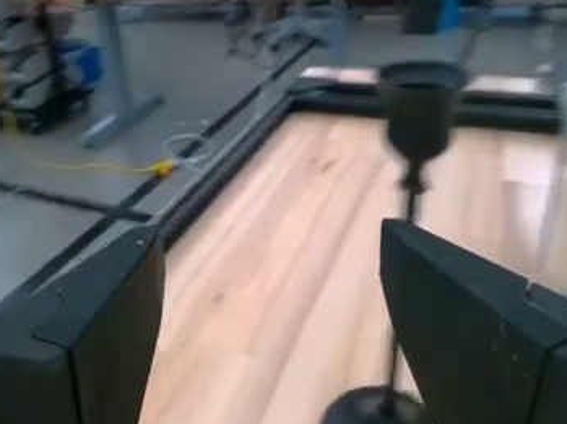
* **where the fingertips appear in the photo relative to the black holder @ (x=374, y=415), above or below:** Above
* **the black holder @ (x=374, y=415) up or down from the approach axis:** Down
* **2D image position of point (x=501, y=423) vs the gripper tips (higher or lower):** Lower
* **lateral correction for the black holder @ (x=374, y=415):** Right
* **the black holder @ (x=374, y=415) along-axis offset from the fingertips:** 0.109 metres
